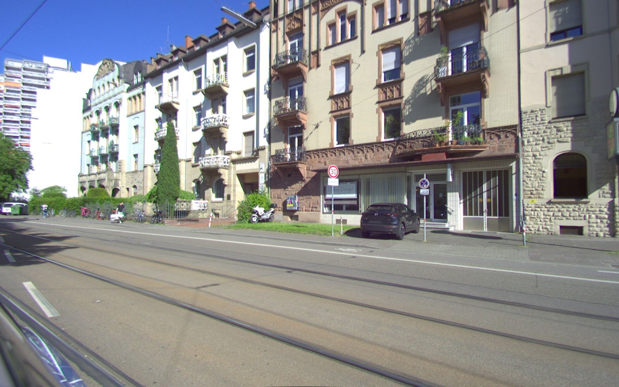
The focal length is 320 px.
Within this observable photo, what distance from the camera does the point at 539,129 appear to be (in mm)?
14788

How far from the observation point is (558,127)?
14.4 m

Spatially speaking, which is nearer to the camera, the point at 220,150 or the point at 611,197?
the point at 611,197

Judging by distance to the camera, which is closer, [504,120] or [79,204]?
[504,120]

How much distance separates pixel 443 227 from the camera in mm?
16370

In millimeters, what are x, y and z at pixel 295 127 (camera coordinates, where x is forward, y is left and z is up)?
(22174, 657, 4364)

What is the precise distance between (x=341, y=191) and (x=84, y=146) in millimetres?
46018

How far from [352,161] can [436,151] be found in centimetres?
546

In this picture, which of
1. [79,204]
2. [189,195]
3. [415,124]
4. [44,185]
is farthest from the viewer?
[44,185]

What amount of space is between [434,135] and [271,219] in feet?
40.6

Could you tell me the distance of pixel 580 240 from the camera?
480 inches

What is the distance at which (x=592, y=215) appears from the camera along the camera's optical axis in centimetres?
1357

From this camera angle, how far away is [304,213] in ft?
75.1

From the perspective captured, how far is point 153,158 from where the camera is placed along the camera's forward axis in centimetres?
3636

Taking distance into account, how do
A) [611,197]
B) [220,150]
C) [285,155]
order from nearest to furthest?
[611,197]
[285,155]
[220,150]

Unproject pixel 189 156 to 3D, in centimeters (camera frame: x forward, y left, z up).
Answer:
(3206, 1152, 344)

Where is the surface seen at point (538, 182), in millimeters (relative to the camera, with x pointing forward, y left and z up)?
(14767, -10757, 466)

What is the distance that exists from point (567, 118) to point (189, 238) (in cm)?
1784

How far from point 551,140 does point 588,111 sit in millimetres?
1689

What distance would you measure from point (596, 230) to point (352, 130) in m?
15.9

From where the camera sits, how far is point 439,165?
17.4 metres

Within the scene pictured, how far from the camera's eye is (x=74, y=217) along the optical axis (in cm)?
3379

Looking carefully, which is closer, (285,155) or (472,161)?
(472,161)
